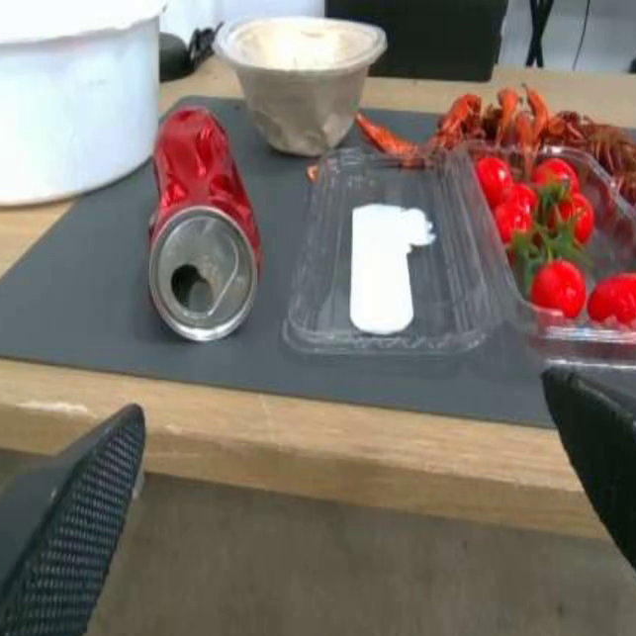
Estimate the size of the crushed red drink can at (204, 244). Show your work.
Physical size ≈ 12.7 cm
Opposite edges: (202, 340), (209, 113)
Size in the image = √((209 - 202)² + (340 - 113)²) = 227 px
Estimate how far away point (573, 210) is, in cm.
29.7
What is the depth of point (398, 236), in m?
0.317
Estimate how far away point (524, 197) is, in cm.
31.7
